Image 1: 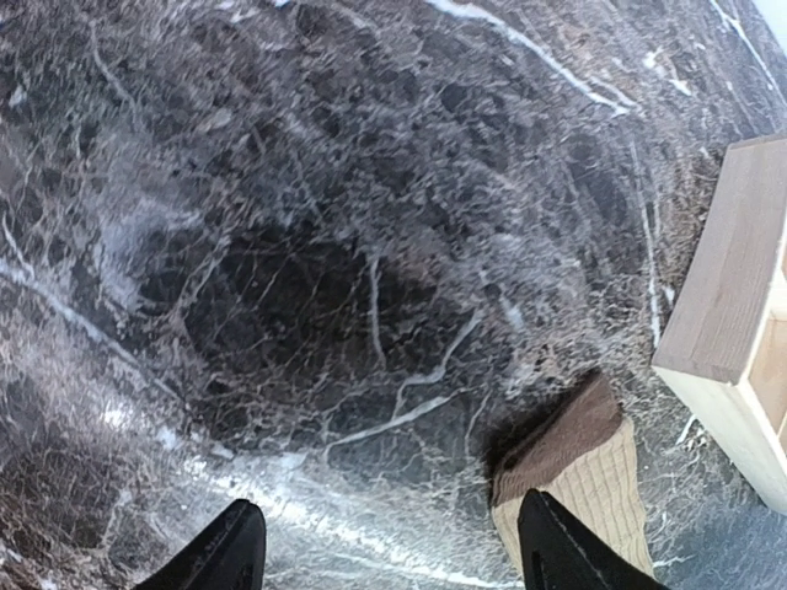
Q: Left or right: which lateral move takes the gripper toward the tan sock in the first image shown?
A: right
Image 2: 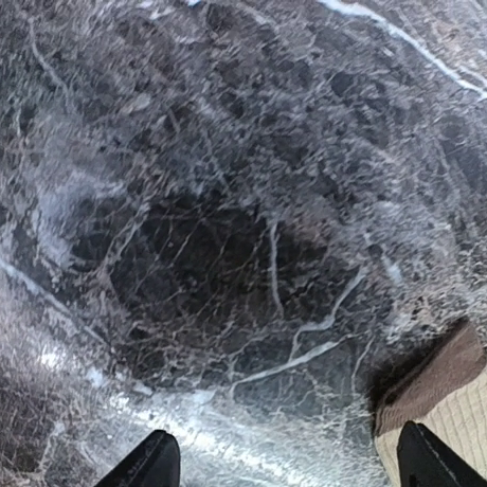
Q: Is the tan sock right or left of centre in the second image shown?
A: right
